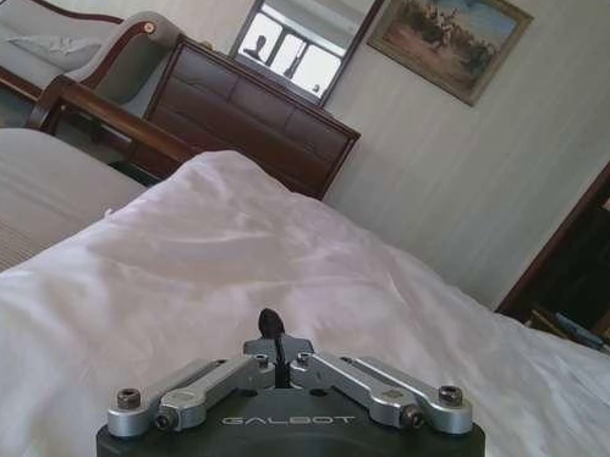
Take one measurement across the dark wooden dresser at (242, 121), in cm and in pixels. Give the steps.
Actual size ≈ 111.5 cm
Edge pixels: (162, 77), (335, 173)
Apparent size = √((335 - 162)² + (173 - 77)²) = 198 px
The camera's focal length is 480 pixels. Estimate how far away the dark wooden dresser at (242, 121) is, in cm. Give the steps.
Depth = focal length · actual size / apparent size = 480 · 111.5 / 198 = 270.3 cm
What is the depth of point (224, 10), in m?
2.991
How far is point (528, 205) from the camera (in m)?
3.189
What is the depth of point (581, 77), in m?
2.975
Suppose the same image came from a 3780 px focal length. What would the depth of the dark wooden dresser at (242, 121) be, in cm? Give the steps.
Depth = focal length · actual size / apparent size = 3780 · 111.5 / 198 = 2128.6 cm
